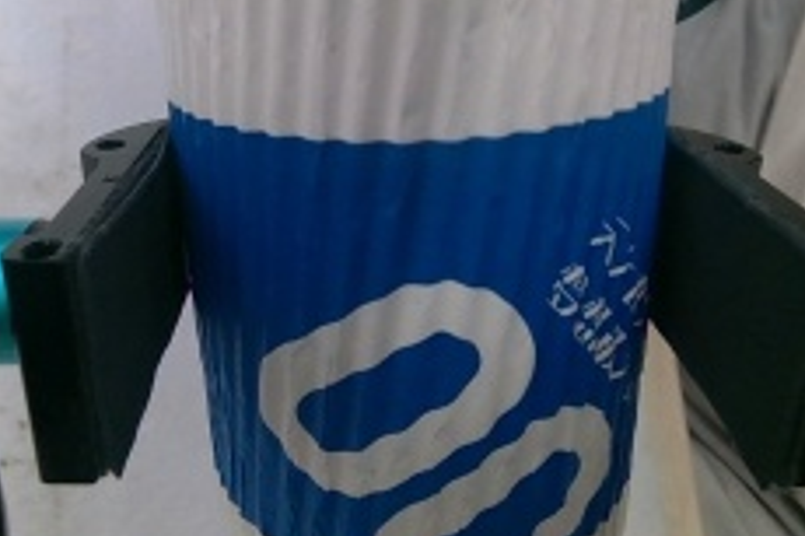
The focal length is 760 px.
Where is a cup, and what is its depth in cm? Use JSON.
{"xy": [418, 275], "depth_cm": 7.0}
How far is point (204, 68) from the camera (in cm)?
7.5
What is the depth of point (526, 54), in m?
0.065
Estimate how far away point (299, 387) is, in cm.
7.7
